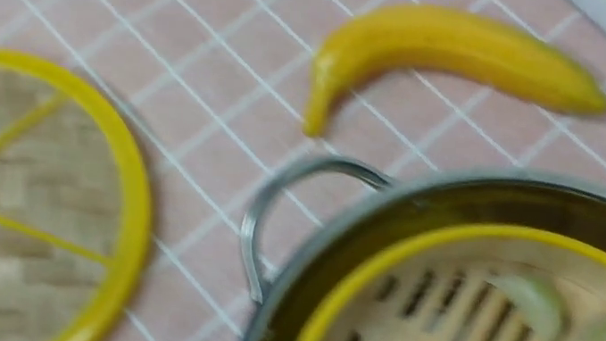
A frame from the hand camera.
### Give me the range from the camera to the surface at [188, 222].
The camera is 44 cm from the surface at [188, 222].

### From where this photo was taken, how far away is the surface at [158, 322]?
Depth: 42 cm.

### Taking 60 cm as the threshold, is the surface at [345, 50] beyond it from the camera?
no

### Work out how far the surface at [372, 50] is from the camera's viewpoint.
Depth: 47 cm.

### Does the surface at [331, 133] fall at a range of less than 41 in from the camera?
yes

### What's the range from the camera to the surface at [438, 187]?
Depth: 36 cm.

